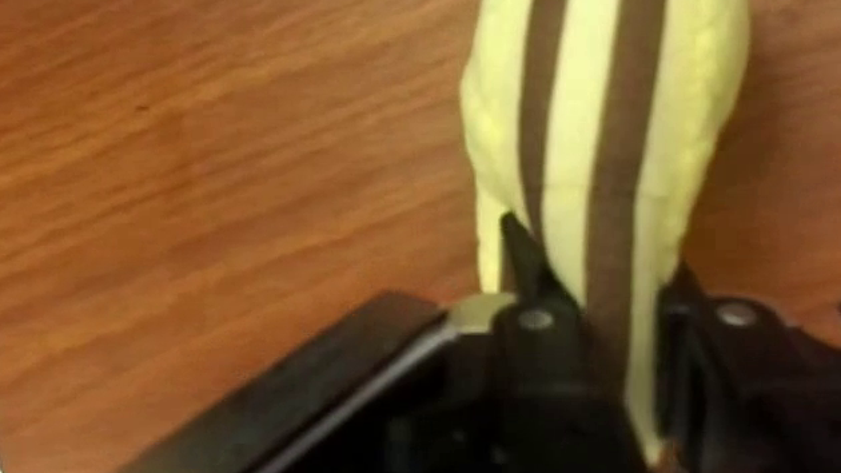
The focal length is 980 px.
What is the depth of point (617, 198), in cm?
15.3
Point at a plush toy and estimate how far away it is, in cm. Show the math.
Location: (604, 72)
Endpoints: (467, 147), (695, 198)
Span in the image = sqrt((695 - 467)^2 + (198 - 147)^2) = 234 px
Real span ≈ 4.0 cm
Distance from the camera = focal length * real span / span in the image = 980 * 4.0 / 234 = 16.8 cm
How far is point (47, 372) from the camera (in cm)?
25.3
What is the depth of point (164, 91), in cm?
24.0
